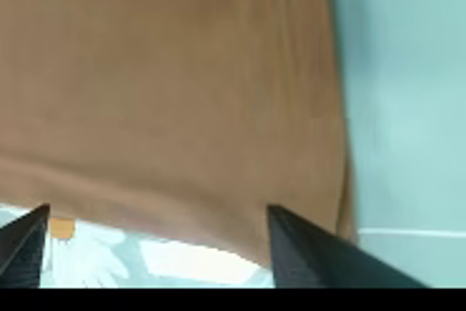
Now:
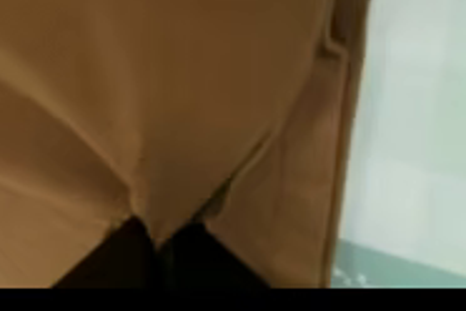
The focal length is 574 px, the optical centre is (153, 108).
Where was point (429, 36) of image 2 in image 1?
out of view
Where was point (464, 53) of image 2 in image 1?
out of view
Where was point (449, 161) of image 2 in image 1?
out of view
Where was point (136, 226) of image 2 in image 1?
on the gripper
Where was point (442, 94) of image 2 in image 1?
out of view
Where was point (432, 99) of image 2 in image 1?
out of view
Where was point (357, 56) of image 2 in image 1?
out of view
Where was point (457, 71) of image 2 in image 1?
out of view
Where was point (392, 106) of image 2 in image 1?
out of view
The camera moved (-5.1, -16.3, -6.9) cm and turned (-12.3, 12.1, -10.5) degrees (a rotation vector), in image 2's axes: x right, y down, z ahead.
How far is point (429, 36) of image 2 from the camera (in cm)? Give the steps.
Same point in image 1: out of view, so can't triangulate
Depth by eye ≈ 19.5 cm
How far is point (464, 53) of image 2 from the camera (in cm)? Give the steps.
Same point in image 1: out of view, so can't triangulate
Depth by eye ≈ 19.2 cm
